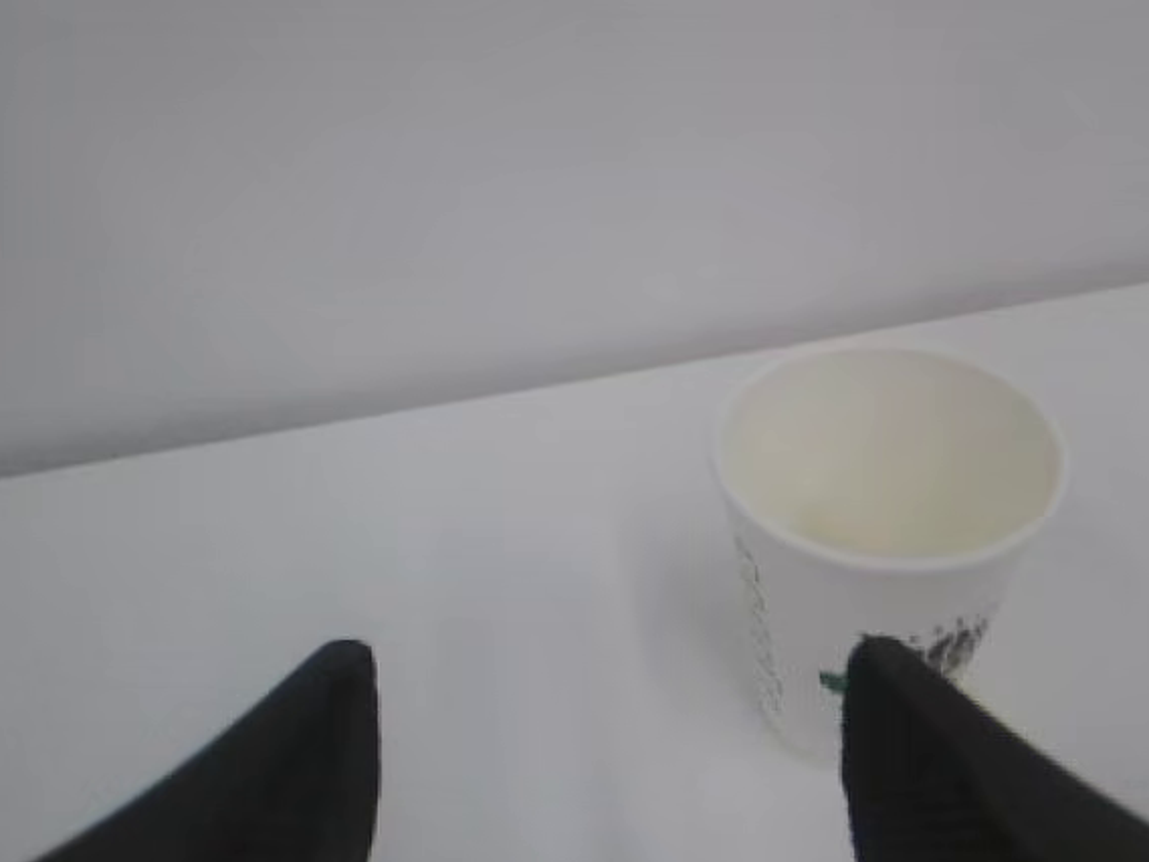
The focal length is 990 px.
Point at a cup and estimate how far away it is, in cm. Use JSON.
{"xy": [889, 479], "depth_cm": 30.7}
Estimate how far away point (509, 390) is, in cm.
51.0
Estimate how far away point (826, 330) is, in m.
0.52
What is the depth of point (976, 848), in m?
0.09
